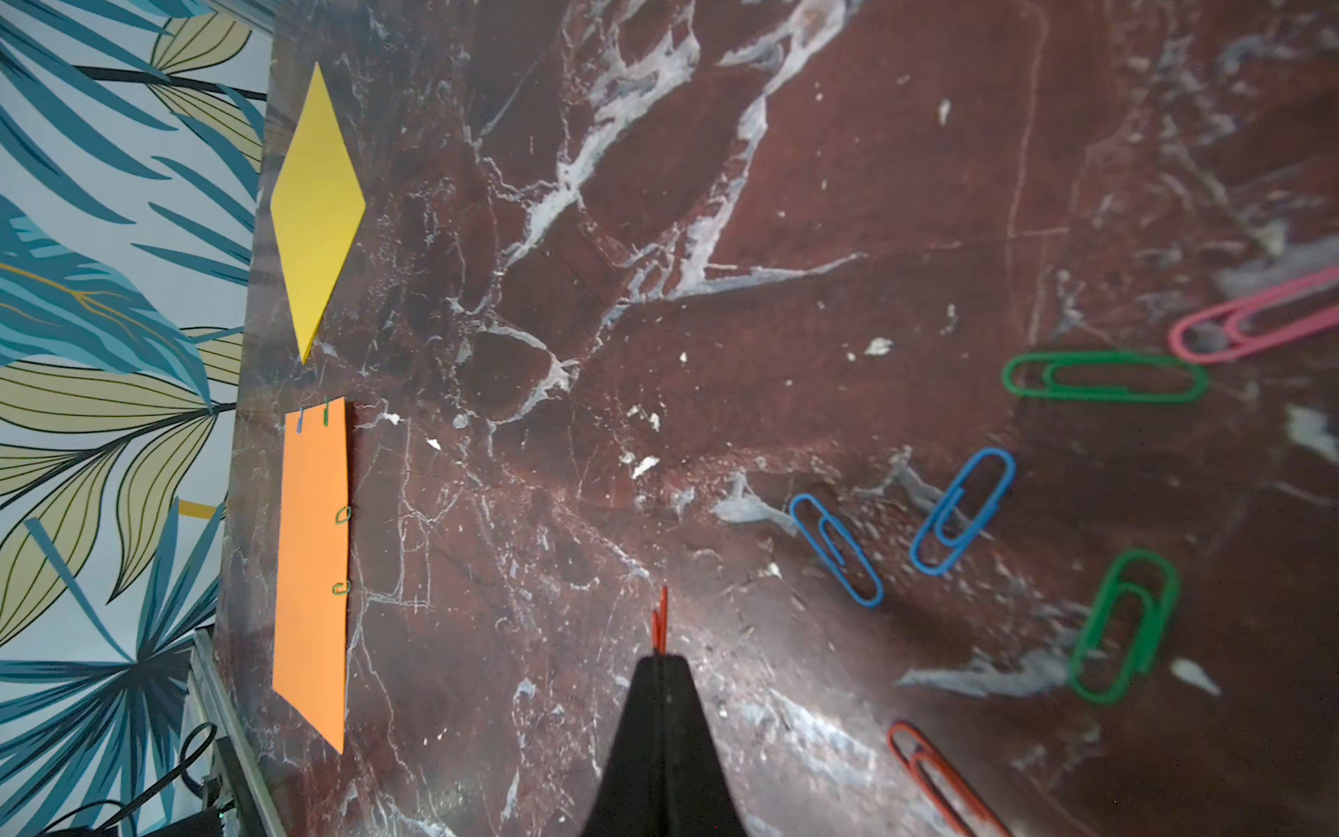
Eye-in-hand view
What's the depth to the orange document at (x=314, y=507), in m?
Around 0.348 m.
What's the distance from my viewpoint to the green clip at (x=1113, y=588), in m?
Around 0.086 m.
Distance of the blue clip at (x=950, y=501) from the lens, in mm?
Around 101 mm.
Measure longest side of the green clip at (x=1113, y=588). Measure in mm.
Around 28 mm.
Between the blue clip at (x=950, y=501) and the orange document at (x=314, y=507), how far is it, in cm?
Around 40.5 cm.
